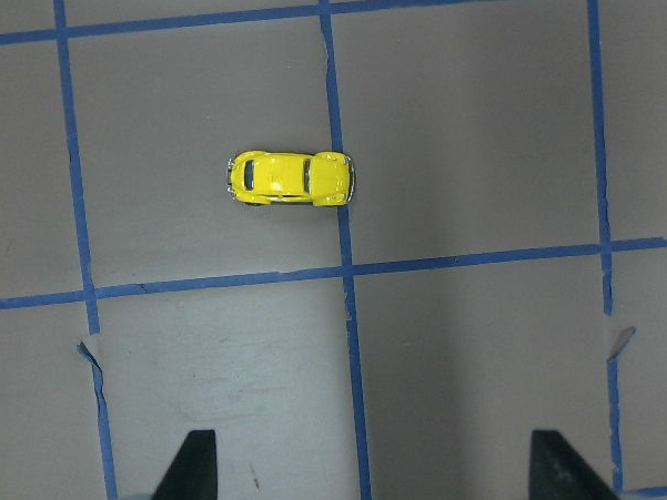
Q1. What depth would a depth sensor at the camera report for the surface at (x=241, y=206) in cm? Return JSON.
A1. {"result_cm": 47.7}

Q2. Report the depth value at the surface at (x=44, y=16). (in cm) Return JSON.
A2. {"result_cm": 46.7}

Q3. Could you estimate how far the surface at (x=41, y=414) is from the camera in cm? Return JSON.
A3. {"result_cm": 48.3}

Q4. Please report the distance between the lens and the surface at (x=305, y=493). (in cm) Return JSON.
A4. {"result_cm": 48.9}

